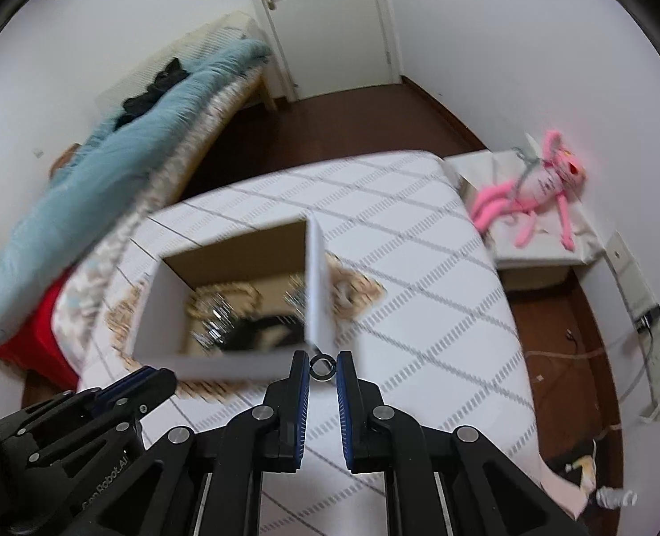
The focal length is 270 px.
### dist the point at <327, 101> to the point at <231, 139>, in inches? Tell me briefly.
Best guess: 29.9 inches.

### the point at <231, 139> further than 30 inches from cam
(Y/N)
Y

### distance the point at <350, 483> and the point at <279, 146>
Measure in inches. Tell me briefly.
roughly 61.4 inches

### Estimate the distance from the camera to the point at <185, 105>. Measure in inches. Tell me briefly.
Depth: 27.9 inches.

